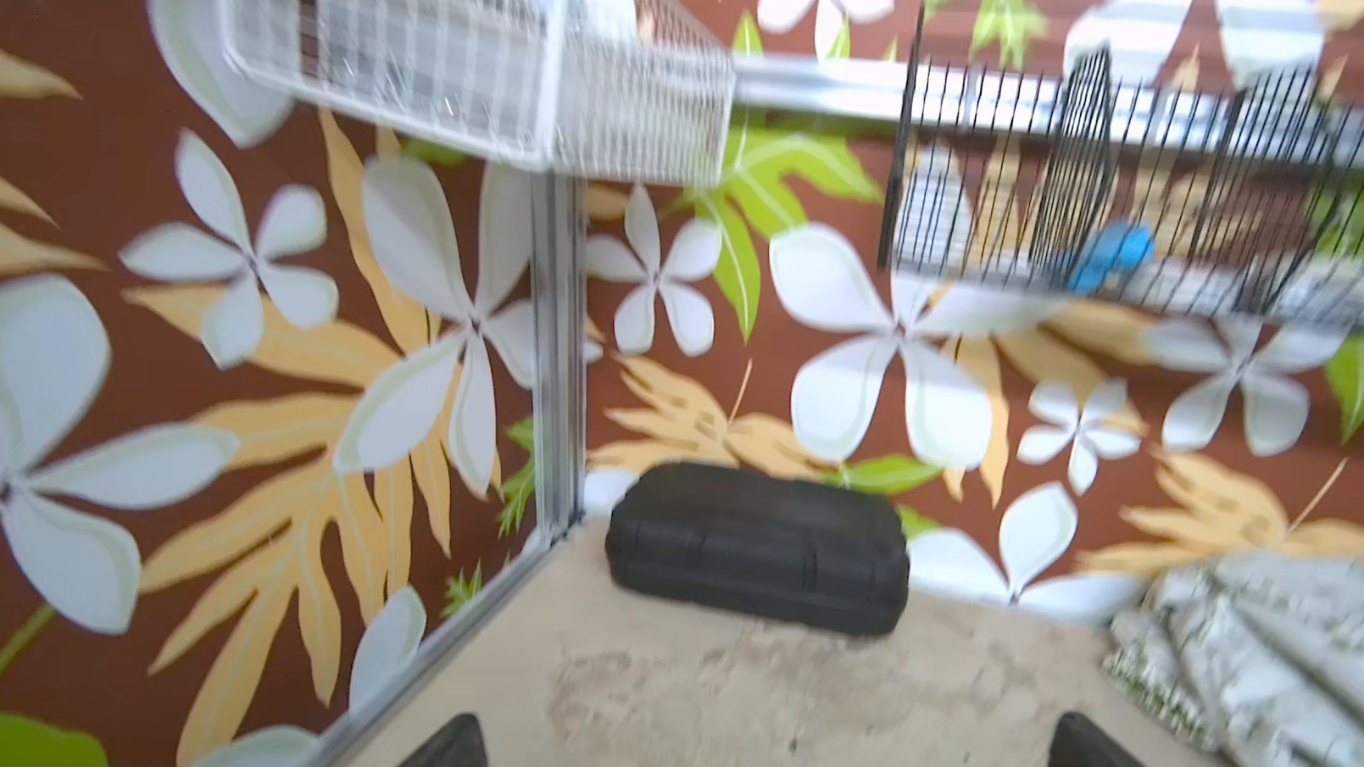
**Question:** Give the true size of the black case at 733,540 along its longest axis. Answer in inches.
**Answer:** around 9.4 inches

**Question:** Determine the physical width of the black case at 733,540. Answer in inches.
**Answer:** around 4.7 inches

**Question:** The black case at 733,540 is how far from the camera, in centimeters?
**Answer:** around 44.6 centimeters

